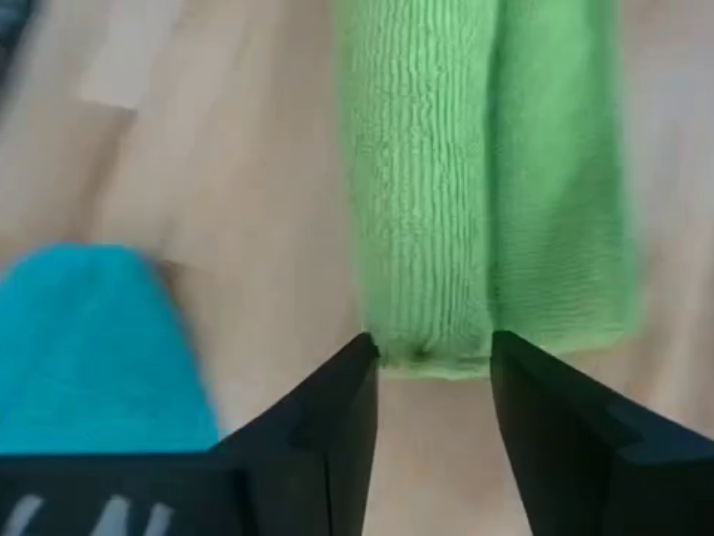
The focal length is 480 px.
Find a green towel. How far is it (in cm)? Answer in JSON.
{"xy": [493, 247], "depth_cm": 12.7}
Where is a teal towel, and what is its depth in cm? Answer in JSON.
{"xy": [63, 377], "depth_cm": 17.5}
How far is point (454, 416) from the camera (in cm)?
13.7
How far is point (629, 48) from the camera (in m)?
0.145
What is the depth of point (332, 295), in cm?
15.8
